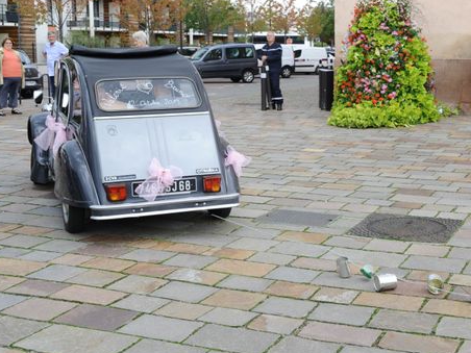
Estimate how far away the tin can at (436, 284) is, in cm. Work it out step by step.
Opposite edges: (435, 274), (435, 295)
True size: about 13.4 cm
Size in the image = 295 - 274 = 21 px
Focal length: about 780 px
Distance = focal length * true size / size in the image = 780 * 13.4 / 21 = 497.7 cm
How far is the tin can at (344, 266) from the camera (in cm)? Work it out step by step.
Opposite edges: (341, 256), (344, 278)
True size: about 15.3 cm
Size in the image = sqrt((344 - 341)^2 + (278 - 256)^2) = 22 px
Distance = focal length * true size / size in the image = 780 * 15.3 / 22 = 542.5 cm
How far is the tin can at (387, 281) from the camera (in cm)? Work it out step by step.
Opposite edges: (373, 282), (398, 282)
True size: about 15.6 cm
Size in the image = 398 - 373 = 25 px
Distance = focal length * true size / size in the image = 780 * 15.6 / 25 = 486.7 cm
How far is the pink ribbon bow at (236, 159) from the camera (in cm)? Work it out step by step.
Opposite edges: (227, 146), (250, 162)
True size: about 24.7 cm
Size in the image = sqrt((250 - 227)^2 + (162 - 146)^2) = 28 px
Distance = focal length * true size / size in the image = 780 * 24.7 / 28 = 688.1 cm
